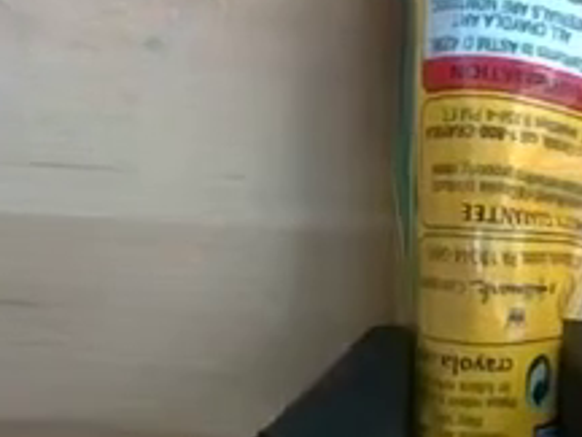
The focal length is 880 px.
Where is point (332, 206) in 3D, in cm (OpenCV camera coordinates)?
(0.6, -0.2, 11.1)

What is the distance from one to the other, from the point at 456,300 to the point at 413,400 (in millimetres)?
11

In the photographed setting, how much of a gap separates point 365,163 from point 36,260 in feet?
0.13

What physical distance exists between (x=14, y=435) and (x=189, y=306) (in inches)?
0.90

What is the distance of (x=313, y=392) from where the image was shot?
86 mm

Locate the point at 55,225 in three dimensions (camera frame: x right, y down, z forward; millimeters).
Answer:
(-25, 1, 100)

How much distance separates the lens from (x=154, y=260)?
10.4cm

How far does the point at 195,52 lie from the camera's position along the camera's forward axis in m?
0.10

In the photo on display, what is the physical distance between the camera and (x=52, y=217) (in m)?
0.10

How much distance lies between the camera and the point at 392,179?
11.4 centimetres

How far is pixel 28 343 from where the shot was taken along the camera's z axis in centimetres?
9.9

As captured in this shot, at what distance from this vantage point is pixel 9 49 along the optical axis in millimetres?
98

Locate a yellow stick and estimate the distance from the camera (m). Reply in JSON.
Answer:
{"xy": [513, 149], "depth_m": 0.091}

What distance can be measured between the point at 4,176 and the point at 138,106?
16mm

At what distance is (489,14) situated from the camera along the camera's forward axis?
91mm
